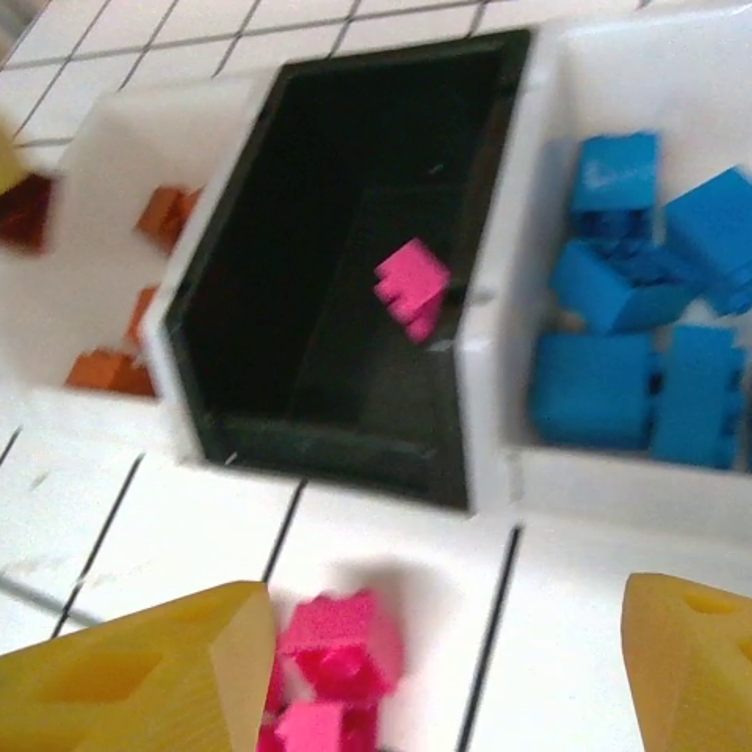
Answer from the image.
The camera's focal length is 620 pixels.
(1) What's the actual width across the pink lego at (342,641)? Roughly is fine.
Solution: 4 centimetres
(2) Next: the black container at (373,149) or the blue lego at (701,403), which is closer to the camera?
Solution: the blue lego
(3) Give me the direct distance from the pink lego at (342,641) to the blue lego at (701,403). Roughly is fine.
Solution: 14 centimetres
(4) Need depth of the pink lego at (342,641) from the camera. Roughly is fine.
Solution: 20 centimetres
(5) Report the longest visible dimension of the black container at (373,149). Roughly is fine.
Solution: 18 centimetres
